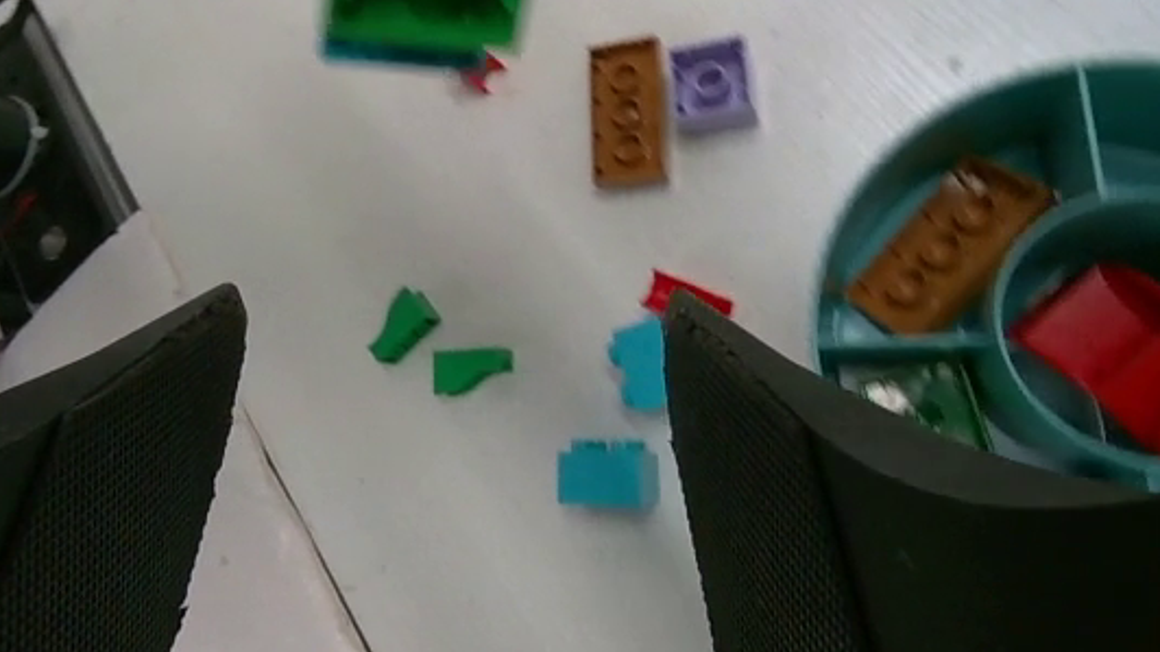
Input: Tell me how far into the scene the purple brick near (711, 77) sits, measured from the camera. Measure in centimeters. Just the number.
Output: 35.2
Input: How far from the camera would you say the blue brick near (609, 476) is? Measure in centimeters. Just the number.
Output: 31.6
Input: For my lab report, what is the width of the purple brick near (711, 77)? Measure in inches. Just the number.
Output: 1.2
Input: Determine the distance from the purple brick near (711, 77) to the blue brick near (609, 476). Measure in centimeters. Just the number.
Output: 16.5
